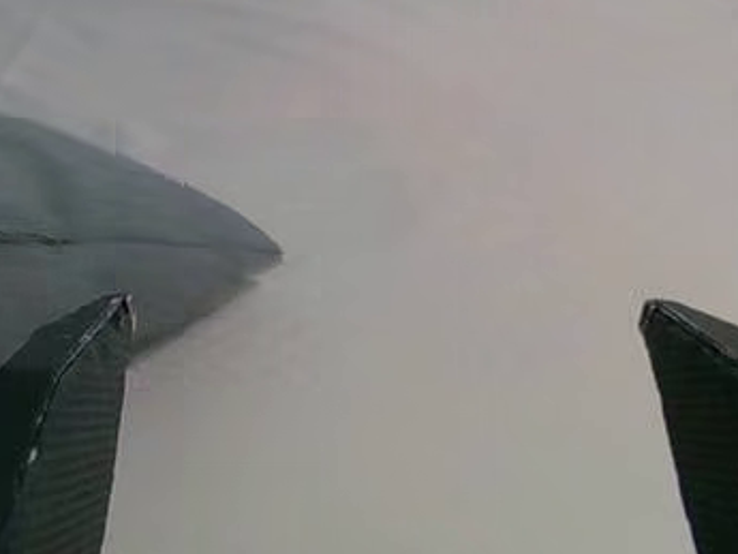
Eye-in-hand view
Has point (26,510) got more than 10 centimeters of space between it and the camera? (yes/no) No
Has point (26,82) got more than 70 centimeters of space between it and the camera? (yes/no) No
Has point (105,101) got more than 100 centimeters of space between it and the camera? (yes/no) No
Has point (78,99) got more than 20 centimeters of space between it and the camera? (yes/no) Yes
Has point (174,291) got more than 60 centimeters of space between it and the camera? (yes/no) No
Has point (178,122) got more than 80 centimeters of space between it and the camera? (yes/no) No
